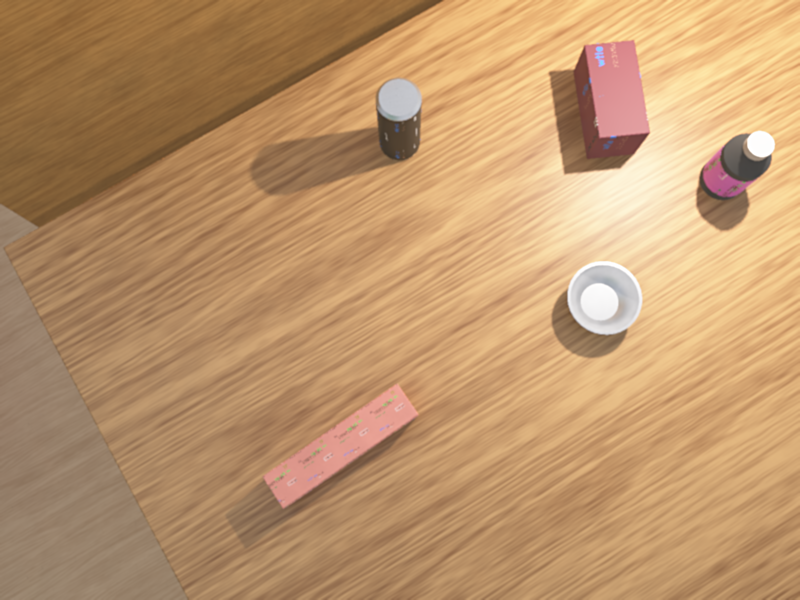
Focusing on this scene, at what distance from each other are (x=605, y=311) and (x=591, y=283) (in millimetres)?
39

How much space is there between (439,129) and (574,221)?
212 mm

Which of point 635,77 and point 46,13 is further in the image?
point 635,77

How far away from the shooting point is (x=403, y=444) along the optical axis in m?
0.977

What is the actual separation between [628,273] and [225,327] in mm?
501

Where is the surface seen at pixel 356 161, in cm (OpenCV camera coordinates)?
(-5.6, -18.0, 104.6)

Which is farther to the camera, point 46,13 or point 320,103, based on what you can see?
point 320,103

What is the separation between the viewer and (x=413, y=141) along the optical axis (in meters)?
0.995

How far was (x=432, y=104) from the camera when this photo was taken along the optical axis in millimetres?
1060

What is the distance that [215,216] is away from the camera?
1.034 m

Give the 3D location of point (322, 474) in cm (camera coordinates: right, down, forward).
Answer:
(-9.0, 20.2, 93.3)

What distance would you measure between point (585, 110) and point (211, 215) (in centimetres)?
49.5

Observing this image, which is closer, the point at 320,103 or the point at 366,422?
the point at 366,422

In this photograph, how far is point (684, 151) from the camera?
1044mm

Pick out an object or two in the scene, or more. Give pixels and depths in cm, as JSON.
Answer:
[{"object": "bottle", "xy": [737, 165], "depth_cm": 94.4}, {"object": "bowl", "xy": [604, 298], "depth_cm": 100.4}]

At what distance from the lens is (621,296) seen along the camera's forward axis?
100.1 cm

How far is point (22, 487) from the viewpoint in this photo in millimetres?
1885

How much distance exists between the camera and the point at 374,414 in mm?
945
